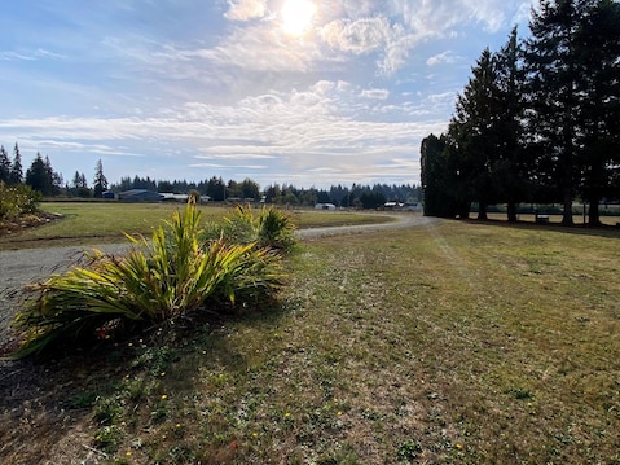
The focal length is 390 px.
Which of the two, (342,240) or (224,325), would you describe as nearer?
(224,325)

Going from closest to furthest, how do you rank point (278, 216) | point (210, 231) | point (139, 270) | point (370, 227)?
point (139, 270)
point (210, 231)
point (278, 216)
point (370, 227)

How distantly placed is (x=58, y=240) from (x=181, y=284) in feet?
32.3

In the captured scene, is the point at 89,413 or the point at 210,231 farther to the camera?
the point at 210,231

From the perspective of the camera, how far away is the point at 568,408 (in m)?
2.63

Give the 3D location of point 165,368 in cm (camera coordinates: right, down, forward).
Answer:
(-119, 112, 327)

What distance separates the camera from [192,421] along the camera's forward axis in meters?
2.55

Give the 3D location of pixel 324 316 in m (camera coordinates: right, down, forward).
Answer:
(0.17, 0.98, 4.55)

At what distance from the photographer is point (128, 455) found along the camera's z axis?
2262 millimetres

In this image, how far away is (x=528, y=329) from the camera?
13.5ft

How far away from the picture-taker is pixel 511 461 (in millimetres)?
2137

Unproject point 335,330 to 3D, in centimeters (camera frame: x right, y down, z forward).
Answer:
(28, 104, 411)

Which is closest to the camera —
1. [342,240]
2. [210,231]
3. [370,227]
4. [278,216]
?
[210,231]

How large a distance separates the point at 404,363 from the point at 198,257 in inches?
102

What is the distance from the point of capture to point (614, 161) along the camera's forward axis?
19685mm

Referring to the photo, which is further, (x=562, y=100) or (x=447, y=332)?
(x=562, y=100)

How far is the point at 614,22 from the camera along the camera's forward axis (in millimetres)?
18689

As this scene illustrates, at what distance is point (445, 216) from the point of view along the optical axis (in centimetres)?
3128

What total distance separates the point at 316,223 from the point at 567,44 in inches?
678

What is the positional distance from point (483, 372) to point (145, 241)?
12.0ft

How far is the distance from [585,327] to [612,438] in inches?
88.4

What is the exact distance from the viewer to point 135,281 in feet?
12.8

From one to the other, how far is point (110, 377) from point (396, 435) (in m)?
2.24
